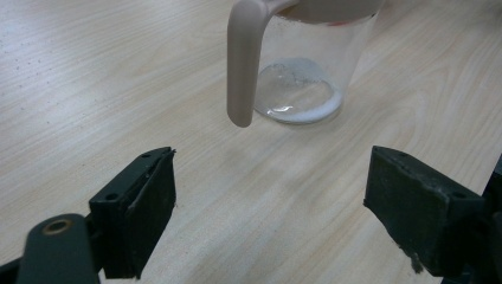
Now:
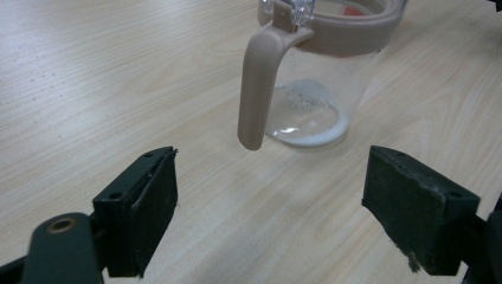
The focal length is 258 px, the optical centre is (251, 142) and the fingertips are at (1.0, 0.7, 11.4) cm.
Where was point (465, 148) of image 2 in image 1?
[462, 119]
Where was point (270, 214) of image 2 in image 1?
[263, 191]
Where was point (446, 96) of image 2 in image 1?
[443, 69]
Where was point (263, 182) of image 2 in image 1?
[255, 160]
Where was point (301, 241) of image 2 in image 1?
[294, 216]
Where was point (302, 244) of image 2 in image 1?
[296, 219]
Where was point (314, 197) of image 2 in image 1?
[307, 172]
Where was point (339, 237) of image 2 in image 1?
[333, 210]
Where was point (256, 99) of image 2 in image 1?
[243, 72]
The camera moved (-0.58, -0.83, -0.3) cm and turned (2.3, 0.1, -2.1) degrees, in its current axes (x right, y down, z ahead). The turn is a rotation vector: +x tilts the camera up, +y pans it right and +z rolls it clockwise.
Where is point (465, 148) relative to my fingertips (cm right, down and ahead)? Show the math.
In image 1: (462, 119)
Lens distortion: small
With the camera's turn undone = (462, 119) rotated by (-2.3, -0.1, 2.1) degrees = (461, 137)
Disparity in y = 137 - 148 = -11 px
Pixels from centre = 137 - 142 = -5 px
Depth = (focal length × move down - pixels from centre × move ahead) / disparity = (258 × (-0.83) - (-5) × (-0.3)) / (-11) = (-214.14 - 1.5) / (-11) = -215.64 / (-11) = 19.6 cm
Right of the camera ≈ 16.5 cm
Down from the camera ≈ 0.5 cm
Offset = (right, down, depth) - fingertips = (16.5, 0.5, 19.6) - (1.0, 0.7, 11.4) = (15.5, -0.2, 8.2) cm
Between the fingers? no
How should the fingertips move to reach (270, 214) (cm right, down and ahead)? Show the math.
In image 1: (263, 191)
Lens distortion: small
With the camera's turn undone = (263, 191) rotated by (-2.3, -0.1, 2.1) degrees = (261, 202)
Disparity in y = 202 - 214 = -12 px
Pixels from centre = 202 - 142 = 60 px
Depth = (focal length × move down - pixels from centre × move ahead) / disparity = (258 × (-0.83) - 60 × (-0.3)) / (-12) = (-214.14 - (-18)) / (-12) = -196.14 / (-12) = 16.3 cm
Right of the camera = (x - centre x) × depth / focal length = (270 - 251) × 16.3 / 258 = 1.2 cm
Down from the camera = (y - centre y) × depth / focal length = (214 - 142) × 16.3 / 258 = 4.5 cm
Offset = (right, down, depth) - fingertips = (1.2, 4.5, 16.3) - (1.0, 0.7, 11.4) = (0.2, 3.8, 4.9) cm
Between the fingers? no
